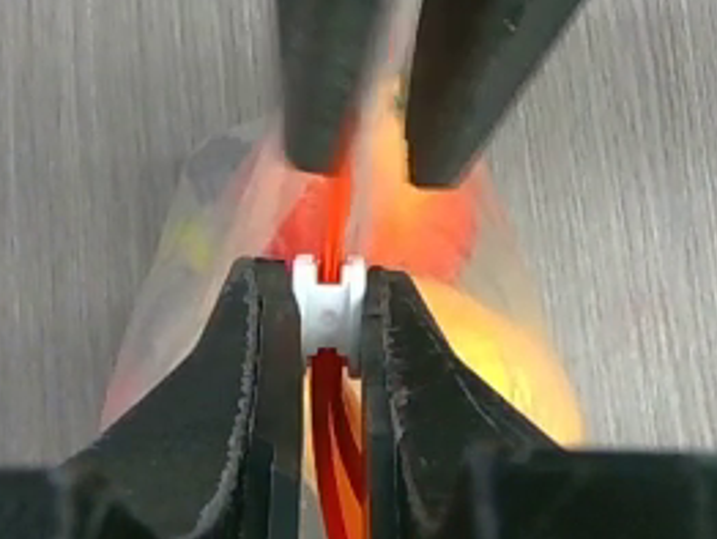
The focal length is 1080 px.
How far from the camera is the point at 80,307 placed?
369 mm

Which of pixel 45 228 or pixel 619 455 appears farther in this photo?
pixel 45 228

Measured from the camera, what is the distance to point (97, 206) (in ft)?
1.22

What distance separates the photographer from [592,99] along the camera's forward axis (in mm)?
380

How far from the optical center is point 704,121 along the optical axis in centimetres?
37.9

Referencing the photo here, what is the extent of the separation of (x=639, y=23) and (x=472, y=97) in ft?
0.92

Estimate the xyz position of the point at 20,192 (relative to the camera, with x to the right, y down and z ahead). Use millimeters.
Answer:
(-118, -27, 373)

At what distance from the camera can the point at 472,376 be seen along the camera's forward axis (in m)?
0.10

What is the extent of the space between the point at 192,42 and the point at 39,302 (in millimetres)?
105

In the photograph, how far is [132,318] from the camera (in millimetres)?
363

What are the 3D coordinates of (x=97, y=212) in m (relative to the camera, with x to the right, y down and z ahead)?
(-0.091, -0.020, 0.373)

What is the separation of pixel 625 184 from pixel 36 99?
21.0cm

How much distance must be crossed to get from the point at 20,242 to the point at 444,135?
0.27m

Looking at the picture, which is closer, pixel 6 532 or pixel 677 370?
pixel 6 532

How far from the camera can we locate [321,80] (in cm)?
12.1

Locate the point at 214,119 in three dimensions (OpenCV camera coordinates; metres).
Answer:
(-0.051, -0.054, 0.377)

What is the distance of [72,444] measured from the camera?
1.196 ft

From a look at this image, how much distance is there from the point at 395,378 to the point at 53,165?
0.979 feet

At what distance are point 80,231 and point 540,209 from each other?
0.16 metres

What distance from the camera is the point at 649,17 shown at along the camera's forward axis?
38.3 cm
